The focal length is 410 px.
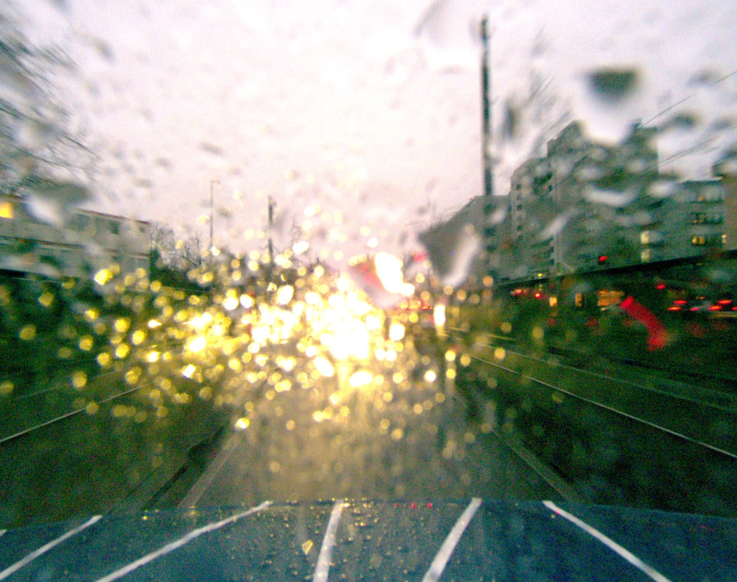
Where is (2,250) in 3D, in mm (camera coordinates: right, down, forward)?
(-23326, -2586, 24160)

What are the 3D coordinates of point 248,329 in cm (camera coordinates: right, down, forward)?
(-321, 101, 1046)

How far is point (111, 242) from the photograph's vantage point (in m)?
30.7

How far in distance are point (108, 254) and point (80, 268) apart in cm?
240

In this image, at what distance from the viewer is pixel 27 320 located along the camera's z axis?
1339 cm

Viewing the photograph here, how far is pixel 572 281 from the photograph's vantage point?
66.3 m

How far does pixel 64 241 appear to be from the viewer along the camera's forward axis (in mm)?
27580

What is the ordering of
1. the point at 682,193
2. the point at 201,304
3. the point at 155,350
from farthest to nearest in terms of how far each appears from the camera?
the point at 682,193 → the point at 201,304 → the point at 155,350

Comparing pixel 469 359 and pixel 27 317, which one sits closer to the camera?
pixel 469 359

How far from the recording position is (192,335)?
709cm

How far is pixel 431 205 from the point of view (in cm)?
1848

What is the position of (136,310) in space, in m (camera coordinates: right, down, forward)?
(-3.09, 0.26, 5.16)

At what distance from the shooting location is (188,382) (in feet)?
20.8

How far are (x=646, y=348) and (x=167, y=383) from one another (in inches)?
432

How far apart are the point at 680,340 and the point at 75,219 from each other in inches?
1380

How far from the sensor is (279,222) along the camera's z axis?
49.9 ft

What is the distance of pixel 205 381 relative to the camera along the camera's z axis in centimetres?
709

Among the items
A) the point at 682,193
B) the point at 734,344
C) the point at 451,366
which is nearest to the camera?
the point at 451,366

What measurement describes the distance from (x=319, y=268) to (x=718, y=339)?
25455 mm

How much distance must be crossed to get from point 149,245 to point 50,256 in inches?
312

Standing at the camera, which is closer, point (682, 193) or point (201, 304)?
point (201, 304)

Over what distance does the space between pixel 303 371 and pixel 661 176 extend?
95114mm
